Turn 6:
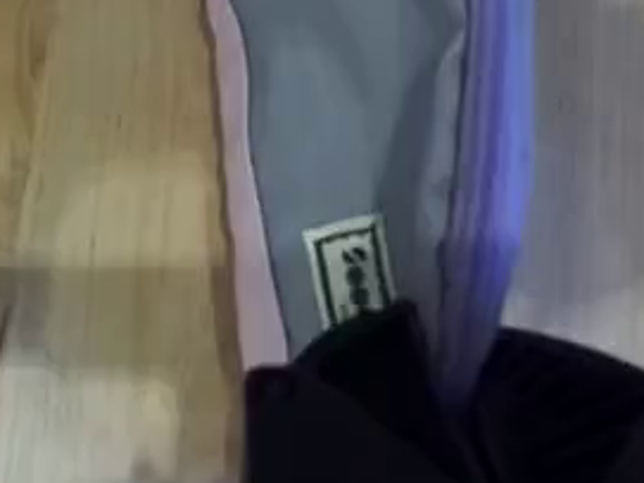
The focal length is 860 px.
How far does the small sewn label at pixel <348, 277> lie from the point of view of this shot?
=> 0.219 m
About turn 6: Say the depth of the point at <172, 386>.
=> 0.252 m
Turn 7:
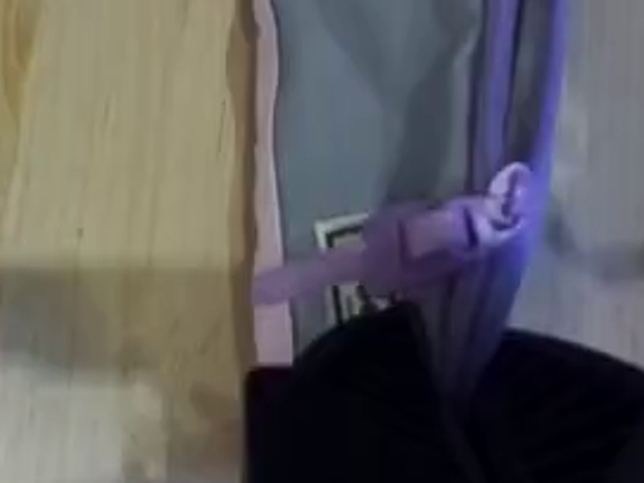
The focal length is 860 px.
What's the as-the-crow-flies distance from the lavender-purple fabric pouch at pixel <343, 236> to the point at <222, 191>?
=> 0.075 m
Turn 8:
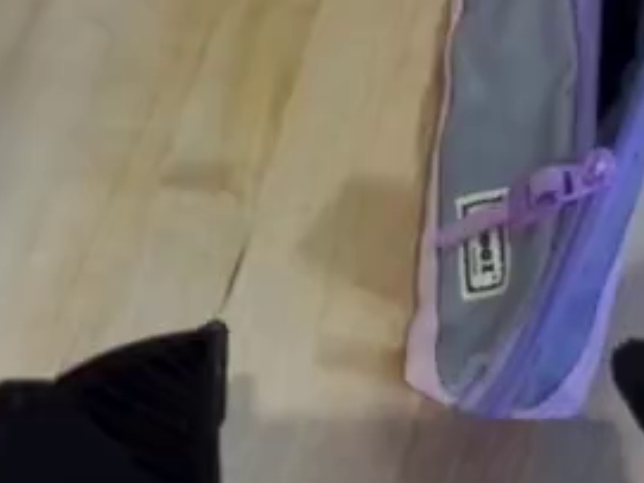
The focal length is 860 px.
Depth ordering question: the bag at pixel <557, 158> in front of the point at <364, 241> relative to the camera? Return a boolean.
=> true
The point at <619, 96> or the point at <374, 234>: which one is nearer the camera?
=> the point at <619, 96>
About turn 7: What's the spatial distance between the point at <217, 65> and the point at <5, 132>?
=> 0.069 m
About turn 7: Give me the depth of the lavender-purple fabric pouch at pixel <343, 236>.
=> 0.203 m
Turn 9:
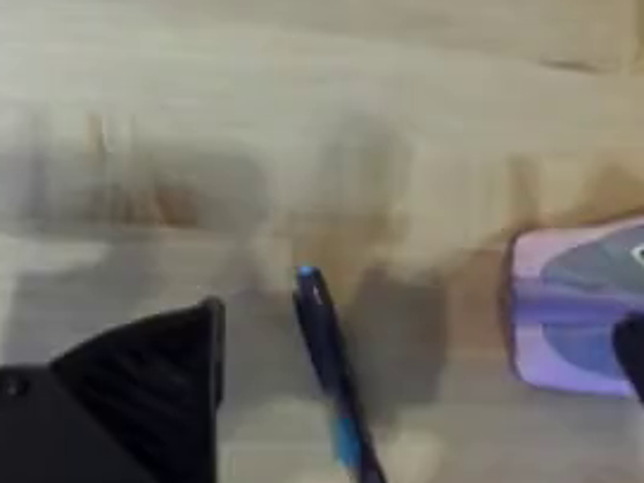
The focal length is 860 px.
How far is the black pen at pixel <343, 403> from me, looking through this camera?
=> 0.375 m
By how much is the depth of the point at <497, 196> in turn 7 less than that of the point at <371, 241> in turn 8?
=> 0.203 m
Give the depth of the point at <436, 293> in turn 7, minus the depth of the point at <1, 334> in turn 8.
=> -0.189 m
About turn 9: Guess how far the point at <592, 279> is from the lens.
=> 0.391 m
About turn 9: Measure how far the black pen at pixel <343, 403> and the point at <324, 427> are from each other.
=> 0.017 m
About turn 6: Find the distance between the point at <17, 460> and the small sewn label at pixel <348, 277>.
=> 0.110 m
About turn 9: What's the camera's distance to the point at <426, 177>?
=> 0.409 m
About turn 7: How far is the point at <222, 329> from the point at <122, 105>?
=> 0.077 m
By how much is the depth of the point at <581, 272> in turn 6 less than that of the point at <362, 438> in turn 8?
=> 0.069 m
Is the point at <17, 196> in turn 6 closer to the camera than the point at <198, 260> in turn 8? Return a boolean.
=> true
